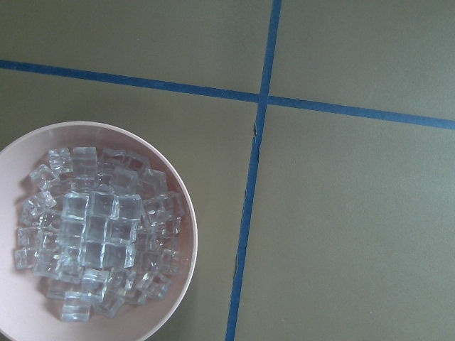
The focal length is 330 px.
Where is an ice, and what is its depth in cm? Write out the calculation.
Location: (76, 309)
Opposite edges: (74, 320), (78, 293)
Span in pixels = √((78 - 74)² + (320 - 293)²) = 27 px
Physical span ≈ 2.6 cm
Depth = focal length × physical span / span in pixels = 330 × 2.6 / 27 = 31.8 cm
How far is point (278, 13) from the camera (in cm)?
38.2
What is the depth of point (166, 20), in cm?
38.3
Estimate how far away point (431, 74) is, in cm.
37.9
